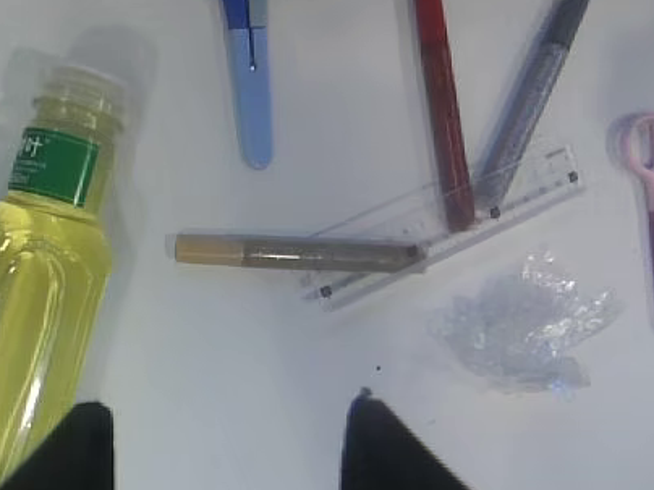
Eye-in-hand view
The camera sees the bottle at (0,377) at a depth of 31cm.
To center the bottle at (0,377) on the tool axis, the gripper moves 9cm left and 8cm down.
